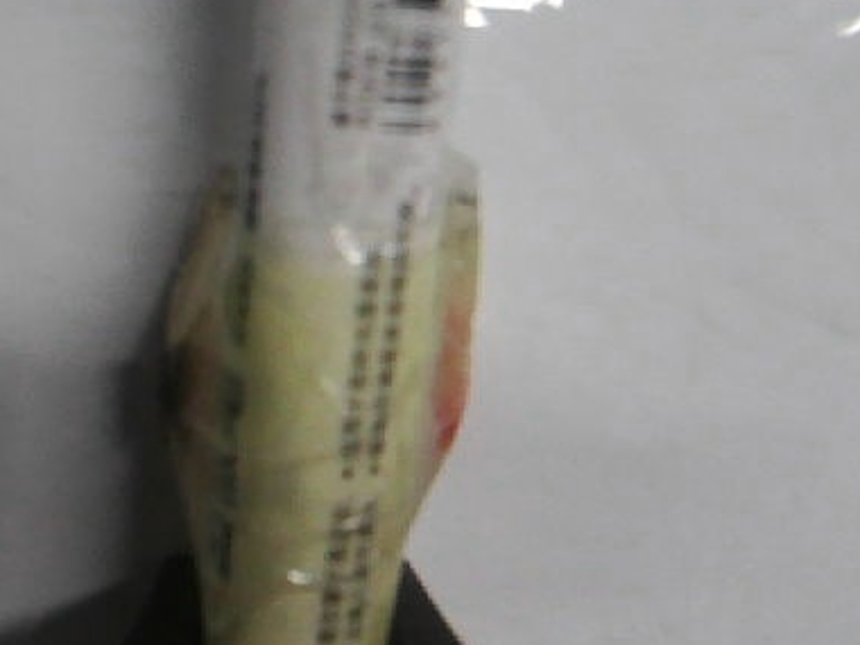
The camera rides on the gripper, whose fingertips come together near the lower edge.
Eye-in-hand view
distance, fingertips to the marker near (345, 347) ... 0.050 metres
